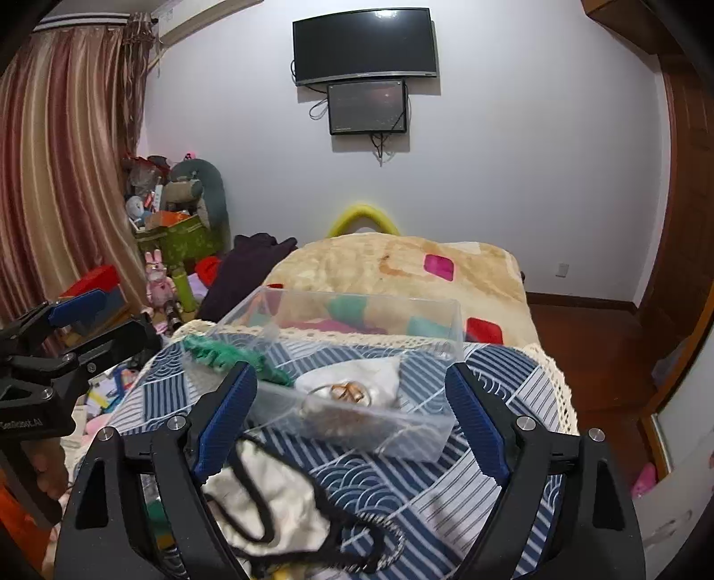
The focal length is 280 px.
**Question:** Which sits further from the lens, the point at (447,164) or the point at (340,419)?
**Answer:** The point at (447,164)

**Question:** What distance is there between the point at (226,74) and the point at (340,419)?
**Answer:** Approx. 1.89 m

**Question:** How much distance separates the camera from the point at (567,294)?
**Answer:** Approx. 1.41 m

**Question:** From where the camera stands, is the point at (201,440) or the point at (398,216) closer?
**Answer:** The point at (201,440)

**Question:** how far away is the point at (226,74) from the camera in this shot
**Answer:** Approx. 1.15 m

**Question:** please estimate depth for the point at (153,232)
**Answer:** Approx. 1.27 m

